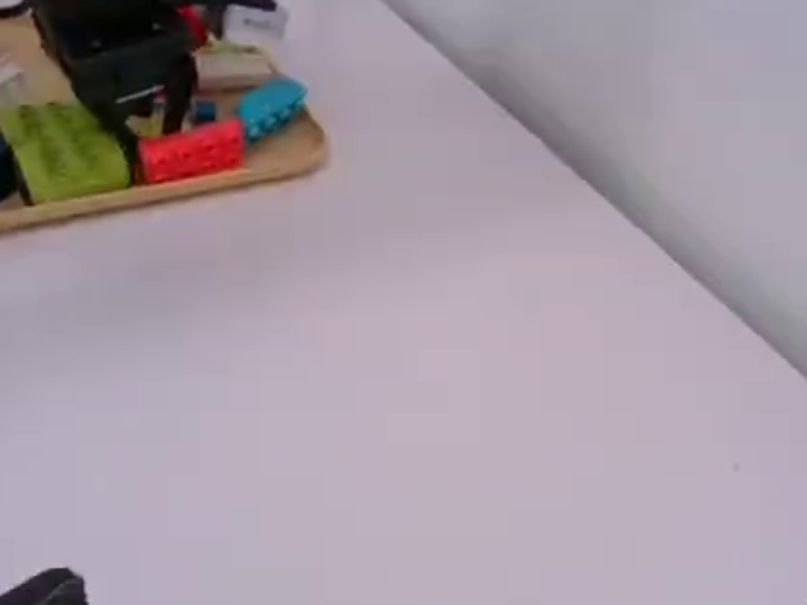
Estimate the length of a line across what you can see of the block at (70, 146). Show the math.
True size: about 5.5 cm
Edges: (16, 157), (113, 139)
Apparent size = sqrt((113 - 16)^2 + (157 - 139)^2) = 99 px
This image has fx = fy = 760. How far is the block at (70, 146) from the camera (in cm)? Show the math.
Distance = focal length * true size / apparent size = 760 * 5.5 / 99 = 42.2 cm
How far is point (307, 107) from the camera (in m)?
0.568
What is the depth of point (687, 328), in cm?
45.3
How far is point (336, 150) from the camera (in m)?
0.535
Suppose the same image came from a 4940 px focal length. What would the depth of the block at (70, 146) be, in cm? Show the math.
Distance = focal length * true size / apparent size = 4940 * 5.5 / 99 = 274.4 cm
